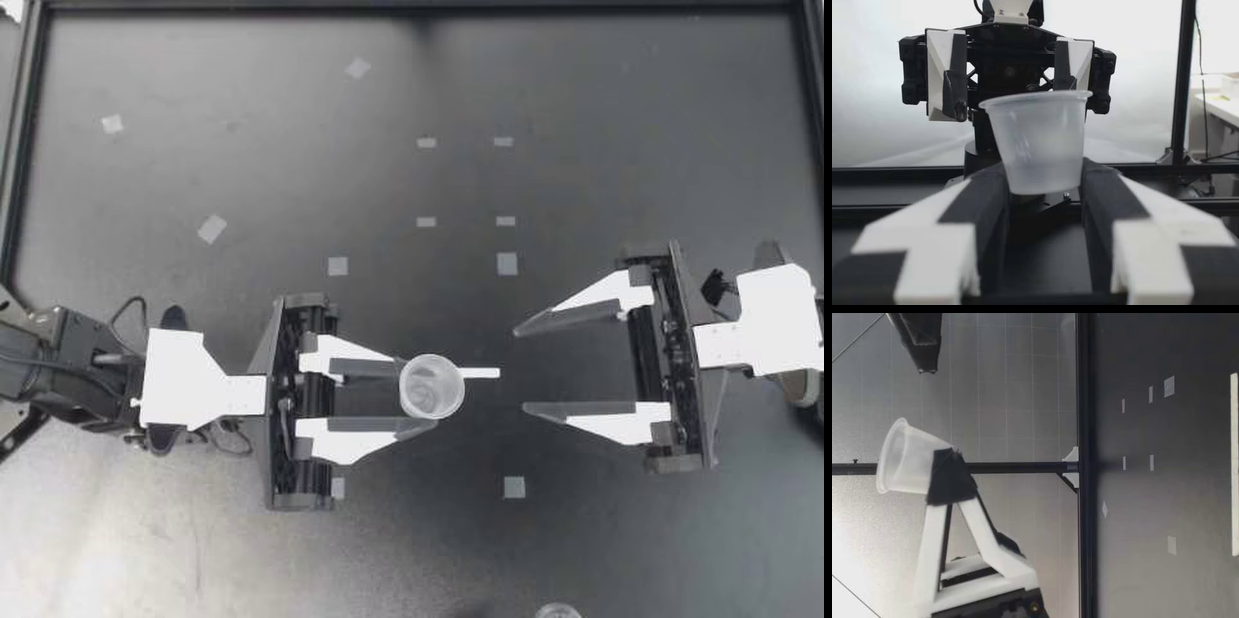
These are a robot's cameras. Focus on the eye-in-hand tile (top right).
Find the depth of the spot at (1136,130).
Answer: Looks like 876 mm.
Is the spot at (900,160) less than 520 mm out from the lens?
Answer: No.
Could you estimate how far the spot at (1015,241) is from the camera?
Answer: I'd say 534 mm.
Which lies at a shorter distance from the camera: the spot at (1021,285) or the spot at (1054,204)?
Answer: The nearer one is the spot at (1021,285).
